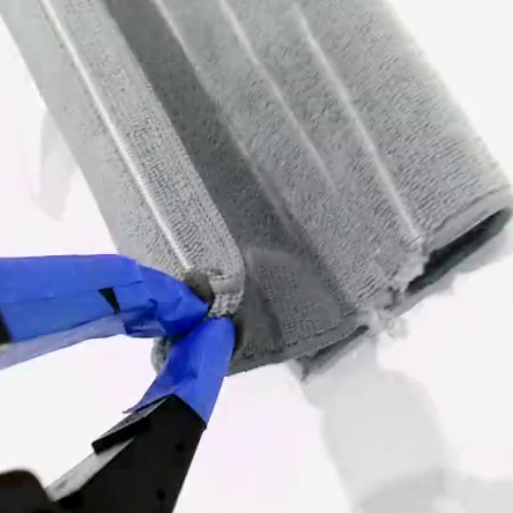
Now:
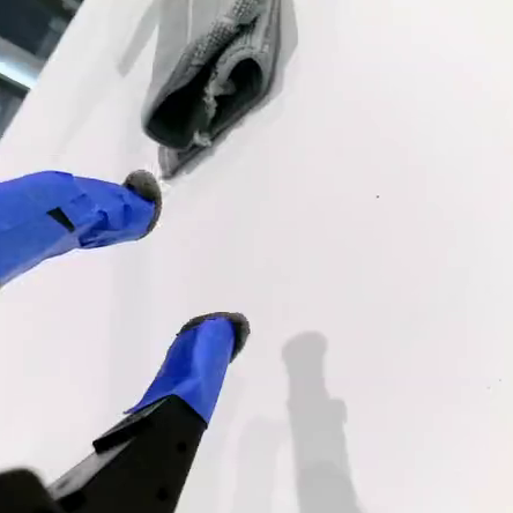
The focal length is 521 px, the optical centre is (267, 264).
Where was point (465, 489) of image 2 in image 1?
out of view
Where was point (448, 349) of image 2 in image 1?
out of view
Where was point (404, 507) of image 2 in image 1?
out of view
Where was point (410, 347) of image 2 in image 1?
out of view
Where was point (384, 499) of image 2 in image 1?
out of view
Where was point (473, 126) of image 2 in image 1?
out of view
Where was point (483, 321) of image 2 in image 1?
out of view
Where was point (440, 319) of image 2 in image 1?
out of view
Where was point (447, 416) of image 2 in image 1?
out of view
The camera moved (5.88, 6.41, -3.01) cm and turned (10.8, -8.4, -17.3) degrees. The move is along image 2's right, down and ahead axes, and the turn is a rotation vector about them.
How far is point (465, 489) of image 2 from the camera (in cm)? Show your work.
Match in image 1: out of view, so can't triangulate
Depth by eye ≈ 11.5 cm
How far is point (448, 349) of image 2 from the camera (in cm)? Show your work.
Match in image 1: out of view, so can't triangulate
Depth by eye ≈ 12.7 cm
